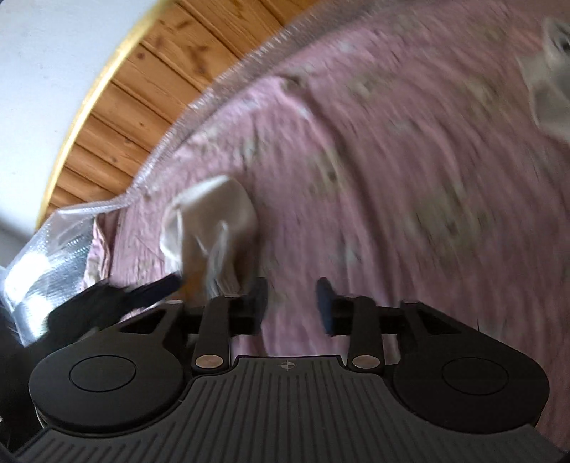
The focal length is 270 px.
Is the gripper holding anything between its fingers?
No, it is not.

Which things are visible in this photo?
The photo shows a black gripper, a patterned pinkish fabric, crumpled pale items, clear plastic material and a brown panelled surface with a yellowish edge.

Give me the range from the camera to the bedspread at pixel column 392, row 178. Use meters.
0.207 meters

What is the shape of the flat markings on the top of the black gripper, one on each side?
The markings are round, appearing as thin oval outlines.

Straight-line distance, the bedspread at pixel column 392, row 178 to the point at column 186, row 125? Use meters.
0.374 meters

Is the point at column 186, row 125 further back in the scene than the point at column 392, row 14?
yes

